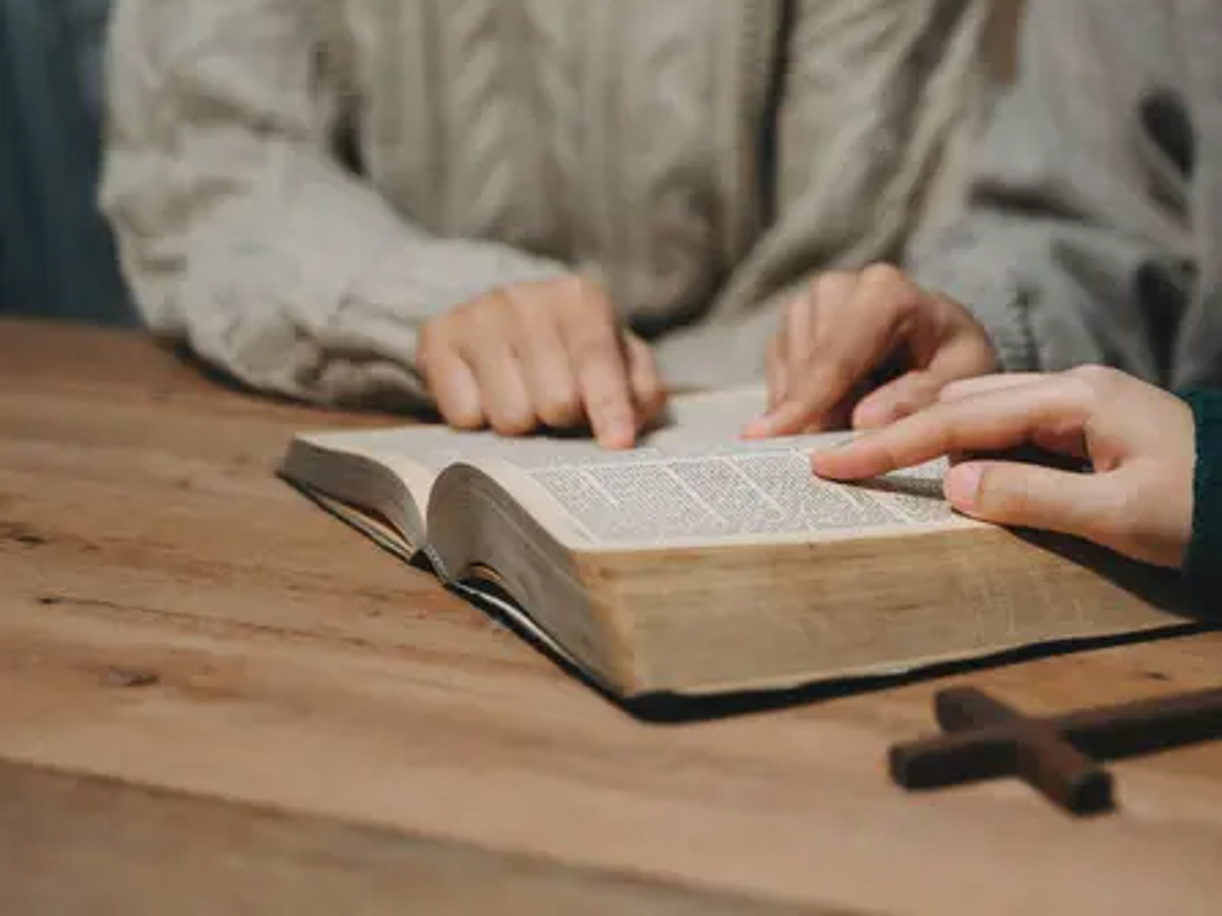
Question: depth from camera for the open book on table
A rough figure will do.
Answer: 89 centimetres

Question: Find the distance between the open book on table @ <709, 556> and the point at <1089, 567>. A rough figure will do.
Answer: 14 centimetres

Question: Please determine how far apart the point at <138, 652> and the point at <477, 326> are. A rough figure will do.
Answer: 30 centimetres

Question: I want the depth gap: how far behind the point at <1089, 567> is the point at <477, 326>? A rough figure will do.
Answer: 24 centimetres

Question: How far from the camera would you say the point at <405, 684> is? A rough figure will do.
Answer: 90 centimetres

